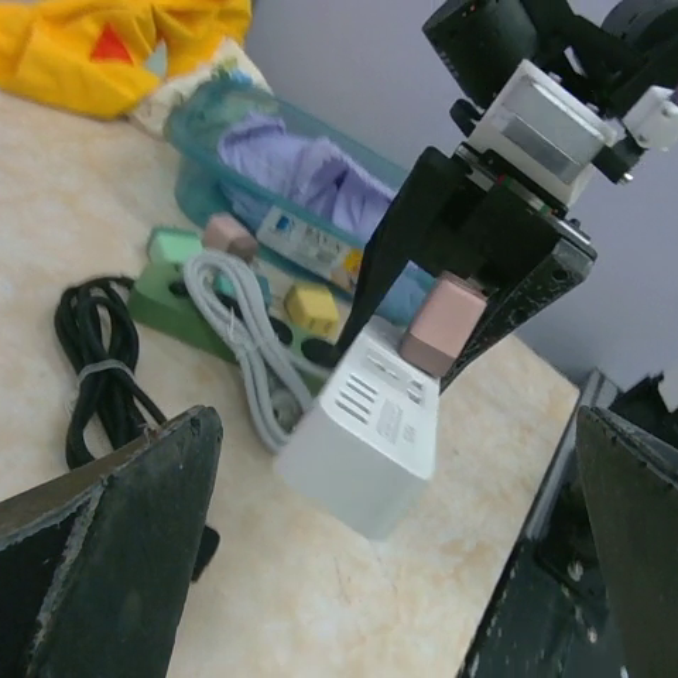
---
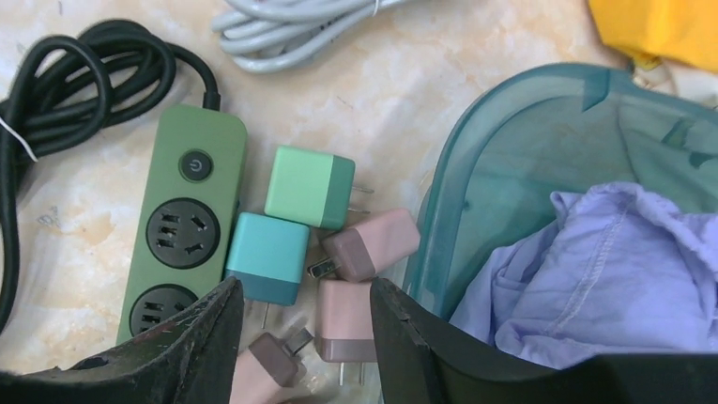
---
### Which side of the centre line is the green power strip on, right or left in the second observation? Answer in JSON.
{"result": "left"}

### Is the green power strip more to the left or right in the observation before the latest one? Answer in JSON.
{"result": "left"}

